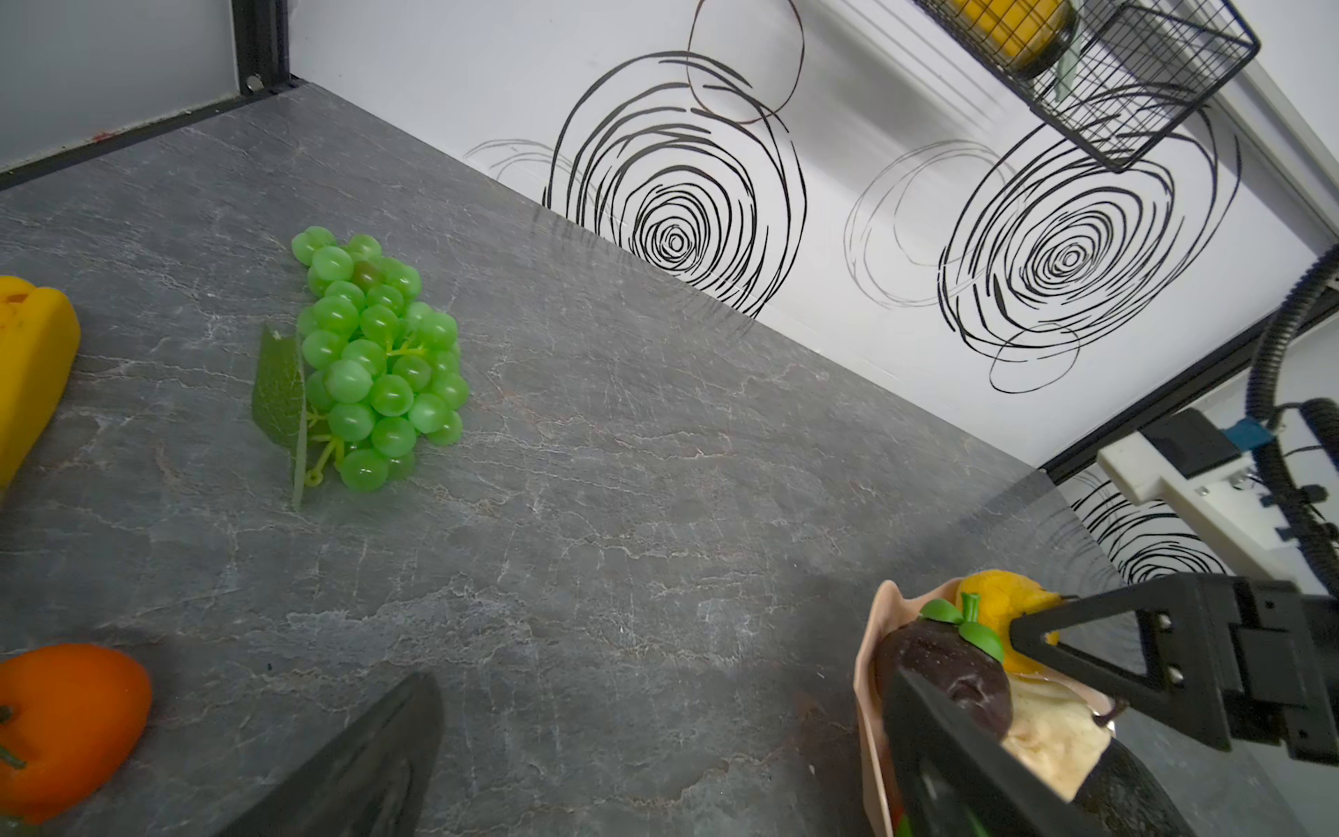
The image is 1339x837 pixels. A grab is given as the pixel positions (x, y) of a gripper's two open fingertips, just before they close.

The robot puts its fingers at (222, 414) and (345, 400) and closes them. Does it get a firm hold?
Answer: Yes

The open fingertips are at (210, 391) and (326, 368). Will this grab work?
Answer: Yes

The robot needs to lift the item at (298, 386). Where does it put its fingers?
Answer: [[245, 416], [331, 399]]

